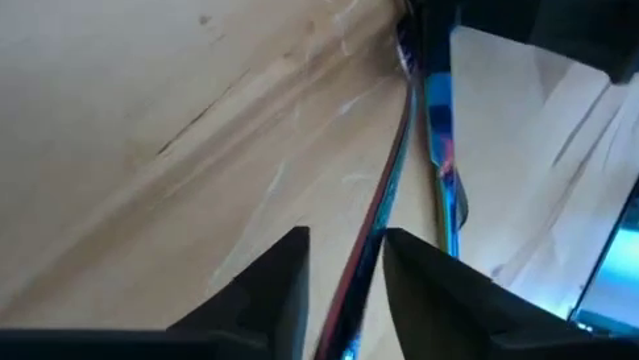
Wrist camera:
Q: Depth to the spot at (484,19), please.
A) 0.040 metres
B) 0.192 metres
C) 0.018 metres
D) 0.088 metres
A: B
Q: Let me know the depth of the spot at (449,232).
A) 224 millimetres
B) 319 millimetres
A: A
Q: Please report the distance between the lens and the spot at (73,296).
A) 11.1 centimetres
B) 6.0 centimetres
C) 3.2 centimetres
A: A
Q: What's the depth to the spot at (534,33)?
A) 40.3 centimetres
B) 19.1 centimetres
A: B
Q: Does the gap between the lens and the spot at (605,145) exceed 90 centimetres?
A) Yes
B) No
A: B
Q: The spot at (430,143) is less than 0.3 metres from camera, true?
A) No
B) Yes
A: B
